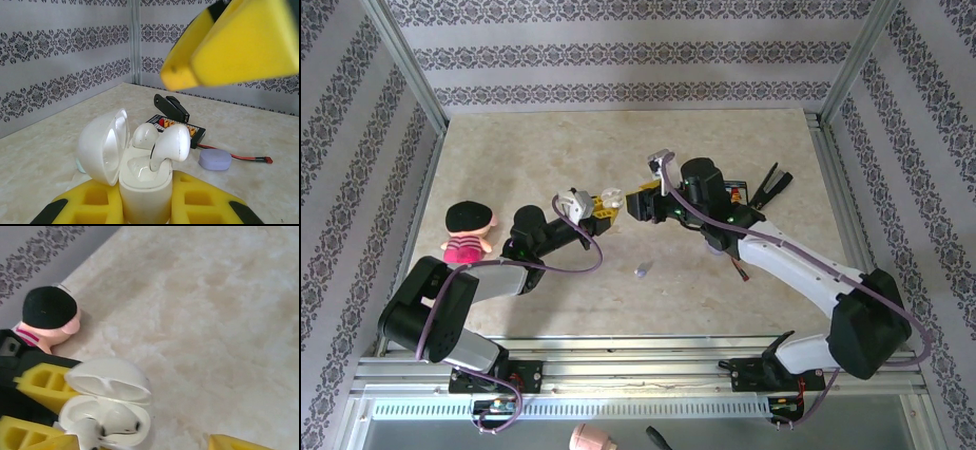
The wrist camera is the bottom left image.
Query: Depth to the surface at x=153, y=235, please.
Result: Estimated at 62.7 centimeters.
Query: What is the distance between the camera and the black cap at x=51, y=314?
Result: 45.7 centimeters, roughly.
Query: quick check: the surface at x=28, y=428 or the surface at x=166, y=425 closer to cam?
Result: Should be the surface at x=28, y=428.
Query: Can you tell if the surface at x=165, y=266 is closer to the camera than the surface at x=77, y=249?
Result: Yes.
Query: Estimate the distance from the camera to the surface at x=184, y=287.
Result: The surface at x=184, y=287 sits about 48.3 centimeters away.
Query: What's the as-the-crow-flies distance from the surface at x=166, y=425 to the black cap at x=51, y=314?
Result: They're about 26.5 centimeters apart.
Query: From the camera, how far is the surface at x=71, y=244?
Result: Roughly 69.5 centimeters.
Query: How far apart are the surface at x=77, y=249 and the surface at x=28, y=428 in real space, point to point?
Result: Roughly 64.7 centimeters in a straight line.
